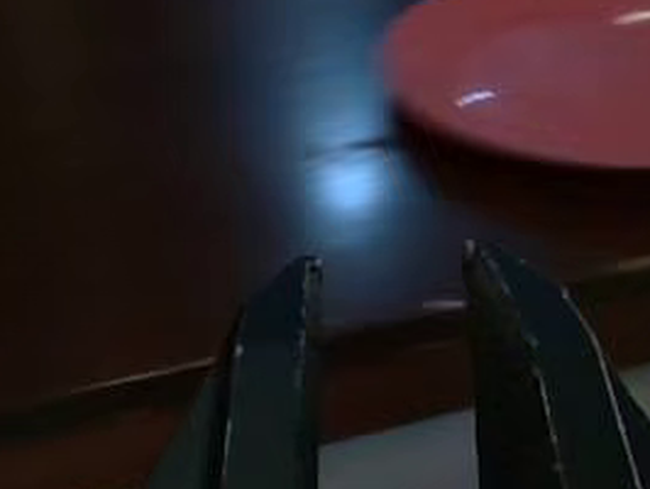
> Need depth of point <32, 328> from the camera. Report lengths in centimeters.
33.3 cm
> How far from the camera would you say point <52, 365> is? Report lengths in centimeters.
31.8 cm
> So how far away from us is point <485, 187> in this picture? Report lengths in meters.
0.390 m
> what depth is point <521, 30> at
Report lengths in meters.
0.497 m
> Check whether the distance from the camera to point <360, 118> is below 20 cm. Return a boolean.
false
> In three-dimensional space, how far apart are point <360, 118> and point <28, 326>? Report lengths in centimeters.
17.3 cm
